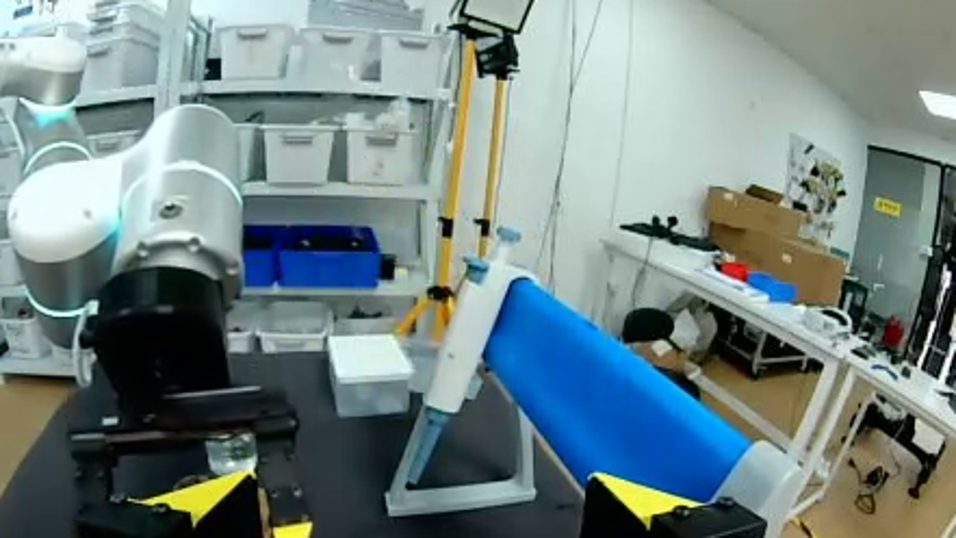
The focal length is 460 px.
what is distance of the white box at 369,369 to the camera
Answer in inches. I'd say 24.1 in.
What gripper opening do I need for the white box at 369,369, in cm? My estimate is 10.7 cm.
